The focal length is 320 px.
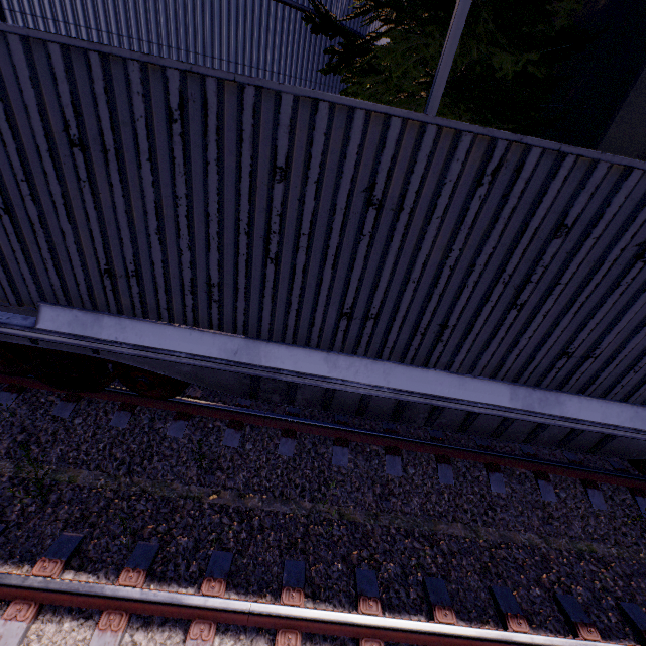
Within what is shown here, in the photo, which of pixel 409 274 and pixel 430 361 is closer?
pixel 409 274

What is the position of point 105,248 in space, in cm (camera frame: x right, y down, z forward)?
(-214, -73, 318)

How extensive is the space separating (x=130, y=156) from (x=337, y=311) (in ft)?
7.59

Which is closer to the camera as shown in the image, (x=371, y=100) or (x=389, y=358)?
(x=389, y=358)

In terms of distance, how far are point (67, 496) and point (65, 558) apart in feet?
2.61

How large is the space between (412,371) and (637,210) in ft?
8.04

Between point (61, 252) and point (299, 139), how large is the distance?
265 centimetres

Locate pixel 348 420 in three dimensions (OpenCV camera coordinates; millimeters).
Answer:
(408, 1546, 5125)

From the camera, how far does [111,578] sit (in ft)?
10.1

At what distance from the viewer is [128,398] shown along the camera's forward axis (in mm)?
4641

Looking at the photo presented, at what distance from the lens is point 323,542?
375 cm

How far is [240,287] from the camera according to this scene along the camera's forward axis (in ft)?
10.9

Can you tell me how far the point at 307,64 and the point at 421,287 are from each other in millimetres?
8634

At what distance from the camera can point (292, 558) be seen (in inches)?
139

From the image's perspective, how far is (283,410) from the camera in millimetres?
5059

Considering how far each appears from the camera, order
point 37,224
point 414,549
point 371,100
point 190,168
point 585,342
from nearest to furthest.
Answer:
1. point 190,168
2. point 37,224
3. point 585,342
4. point 414,549
5. point 371,100

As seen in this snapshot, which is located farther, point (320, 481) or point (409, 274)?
point (320, 481)

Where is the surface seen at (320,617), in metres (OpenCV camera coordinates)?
(-0.02, 2.66, 2.92)

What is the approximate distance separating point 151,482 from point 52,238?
2.98m

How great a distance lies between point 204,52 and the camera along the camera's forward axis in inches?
288

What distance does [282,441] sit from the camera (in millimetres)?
4594

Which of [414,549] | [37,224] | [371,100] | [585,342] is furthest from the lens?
[371,100]

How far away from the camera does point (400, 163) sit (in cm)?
264
